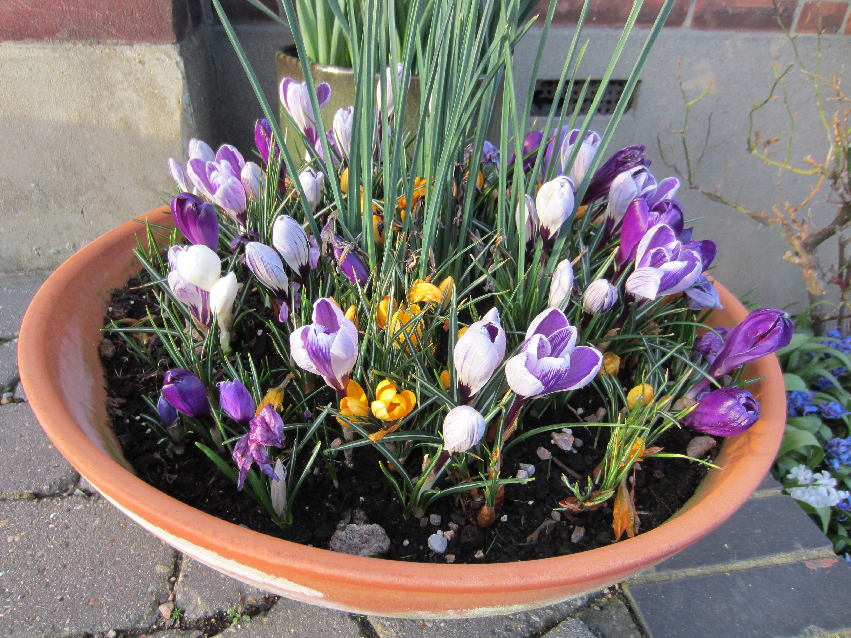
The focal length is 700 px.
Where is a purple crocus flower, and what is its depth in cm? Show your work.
Pixel: (551, 358)
Edges: (509, 385), (575, 343)
Size in pixels = sqrt((575 - 509)**2 + (385 - 343)**2) = 78 px
Physical size ~ 4.4 cm
Depth = focal length * physical size / size in pixels = 700 * 4.4 / 78 = 39.5 cm
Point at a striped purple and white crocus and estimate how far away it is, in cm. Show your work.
Pixel: (327, 345)
Edges: (319, 298), (340, 396)
Size in pixels = sqrt((340 - 319)**2 + (396 - 298)**2) = 100 px
Physical size ~ 5.9 cm
Depth = focal length * physical size / size in pixels = 700 * 5.9 / 100 = 41.3 cm
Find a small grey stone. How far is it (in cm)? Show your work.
Pixel: (360, 540)
Edges: (329, 543), (389, 540)
Size in pixels = sqrt((389 - 329)**2 + (543 - 540)**2) = 60 px
Physical size ~ 4.0 cm
Depth = focal length * physical size / size in pixels = 700 * 4.0 / 60 = 46.7 cm
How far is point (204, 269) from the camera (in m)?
0.470
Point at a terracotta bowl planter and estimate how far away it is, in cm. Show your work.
Pixel: (304, 566)
Edges: (30, 399), (703, 536)
Size in pixels = sqrt((703 - 30)**2 + (536 - 399)**2) = 687 px
Physical size ~ 40.4 cm
Depth = focal length * physical size / size in pixels = 700 * 40.4 / 687 = 41.2 cm
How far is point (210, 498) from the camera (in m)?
0.490
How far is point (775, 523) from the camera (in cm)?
67.6
